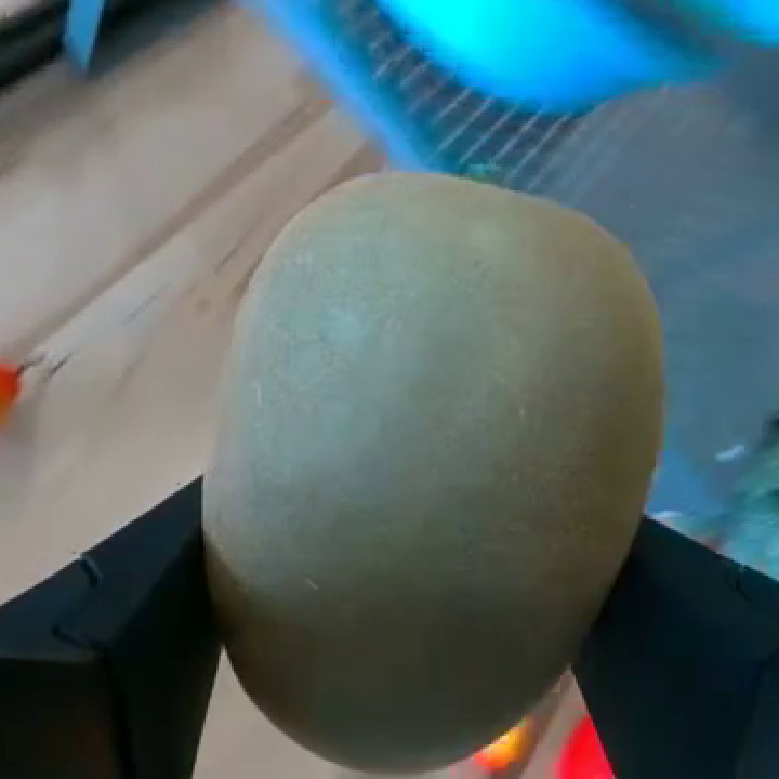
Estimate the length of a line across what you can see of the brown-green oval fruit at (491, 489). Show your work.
True size ≈ 4.6 cm
Edge pixels: (219, 438), (640, 518)
Size in the image = √((640 − 219)² + (518 − 438)²) = 429 px
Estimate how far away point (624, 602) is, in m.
0.079
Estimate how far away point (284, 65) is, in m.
0.384
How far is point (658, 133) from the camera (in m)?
0.289
